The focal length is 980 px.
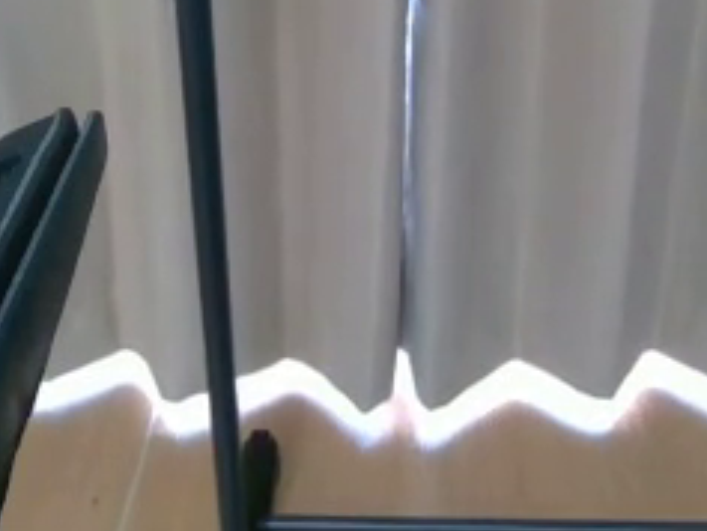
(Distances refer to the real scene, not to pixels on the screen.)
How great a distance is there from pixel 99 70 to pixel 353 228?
0.954 feet

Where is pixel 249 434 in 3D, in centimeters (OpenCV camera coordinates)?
(-11.0, 17.7, 105.3)

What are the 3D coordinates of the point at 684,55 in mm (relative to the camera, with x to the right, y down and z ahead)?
(299, -190, 856)

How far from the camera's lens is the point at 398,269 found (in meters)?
1.01

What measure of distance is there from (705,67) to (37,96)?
63.0 cm

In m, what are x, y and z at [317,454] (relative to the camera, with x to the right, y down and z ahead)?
(-0.037, 0.196, 1.041)

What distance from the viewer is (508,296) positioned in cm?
102.2

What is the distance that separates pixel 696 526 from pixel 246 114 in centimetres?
58.9

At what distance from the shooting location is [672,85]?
34.41 inches

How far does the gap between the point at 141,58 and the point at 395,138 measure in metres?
0.25

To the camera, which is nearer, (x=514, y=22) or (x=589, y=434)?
(x=514, y=22)

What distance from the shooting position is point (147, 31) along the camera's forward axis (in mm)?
872

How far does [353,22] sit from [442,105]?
0.377 feet

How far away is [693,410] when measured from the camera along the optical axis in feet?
3.53

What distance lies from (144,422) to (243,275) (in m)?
0.21

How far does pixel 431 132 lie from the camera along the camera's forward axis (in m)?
0.91

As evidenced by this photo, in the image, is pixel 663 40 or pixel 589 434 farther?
pixel 589 434

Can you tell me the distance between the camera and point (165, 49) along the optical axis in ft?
2.88

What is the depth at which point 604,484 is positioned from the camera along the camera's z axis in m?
1.00

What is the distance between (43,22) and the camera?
88.4 cm
